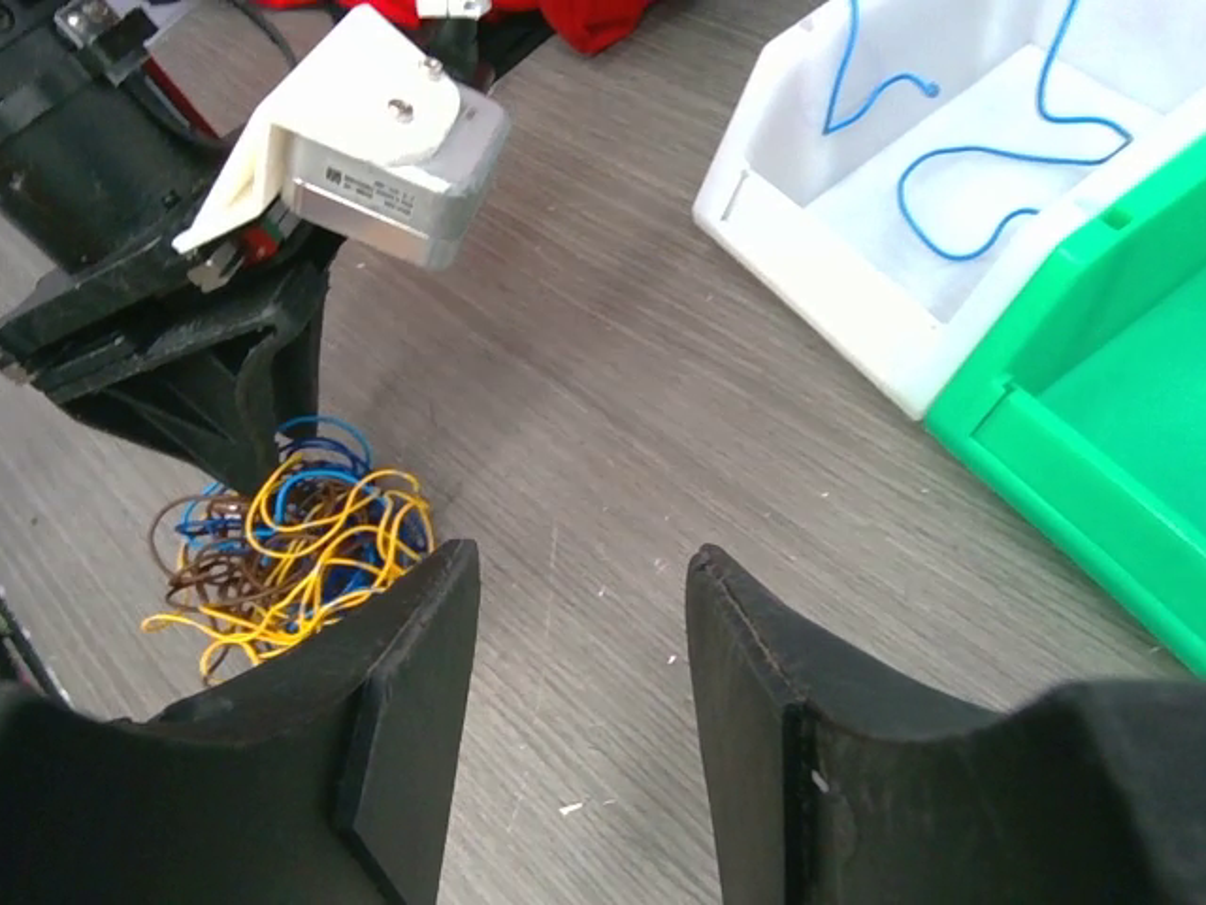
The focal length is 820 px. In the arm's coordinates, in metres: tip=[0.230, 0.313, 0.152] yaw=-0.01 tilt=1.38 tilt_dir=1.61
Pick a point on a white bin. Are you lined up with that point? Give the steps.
White bin: at (1165, 61)
Where the gripper would land if lowered straight down: (683, 713)
Error right in the picture ~ 0.197 m
Error up in the picture ~ 0.217 m
Picture right, in the arm's axes = (cos(yaw), sin(yaw)) = (cos(-0.01), sin(-0.01)) = (1.000, -0.010)
Picture up, in the arm's axes = (-sin(yaw), cos(yaw)) = (0.010, 1.000)
Move = error right * picture right + error up * picture up = 0.197 * (1.000, -0.010) + 0.217 * (0.010, 1.000) = (0.199, 0.215) m
New position = tip + move = (0.230, 0.313) + (0.199, 0.215) = (0.429, 0.528) m
Length of the move = sqrt(0.199**2 + 0.215**2) = 0.293 m
Lined up (within 0.02 m)? 0.293 >= 0.02, so no
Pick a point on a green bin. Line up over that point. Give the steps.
Green bin: at (1171, 400)
Where the gripper would land if lowered straight down: (683, 713)
Error right in the picture ~ 0.169 m
Error up in the picture ~ 0.091 m
Picture right, in the arm's axes = (cos(yaw), sin(yaw)) = (cos(-0.01), sin(-0.01)) = (1.000, -0.010)
Picture up, in the arm's axes = (-sin(yaw), cos(yaw)) = (0.010, 1.000)
Move = error right * picture right + error up * picture up = 0.169 * (1.000, -0.010) + 0.091 * (0.010, 1.000) = (0.170, 0.089) m
New position = tip + move = (0.230, 0.313) + (0.170, 0.089) = (0.400, 0.402) m
Length of the move = sqrt(0.170**2 + 0.089**2) = 0.192 m
Lined up to begin with (within 0.02 m)? 0.192 >= 0.02, so no
